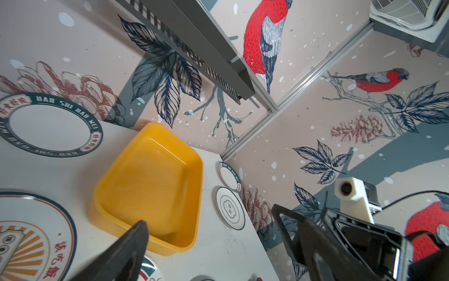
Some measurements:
Does reaching the yellow plastic bin seen at (150, 184) mean moving the hand left or right?
Left.
Project the fingertip-to-yellow plastic bin seen at (150, 184) vector onto the approach axis: how long is it? (in centimetres)
29.5cm.
